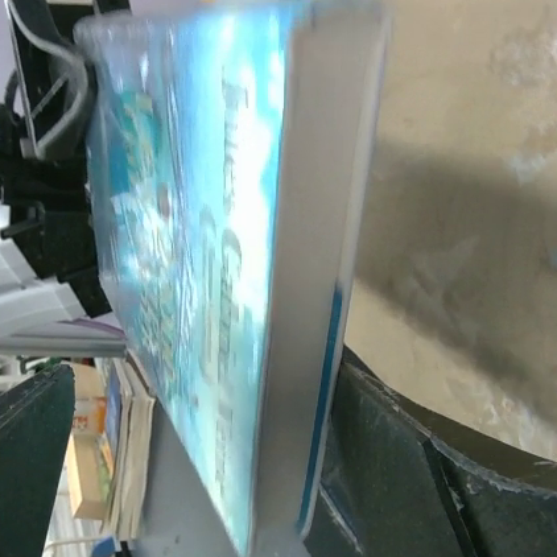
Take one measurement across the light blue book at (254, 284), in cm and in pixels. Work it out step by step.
True span ~ 12.7 cm
Opposite edges: (230, 8), (275, 524)
Span in the image = sqrt((275 - 230)**2 + (524 - 8)**2) = 518 px
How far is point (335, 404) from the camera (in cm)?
13.7
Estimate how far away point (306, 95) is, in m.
0.093
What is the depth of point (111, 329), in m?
0.842
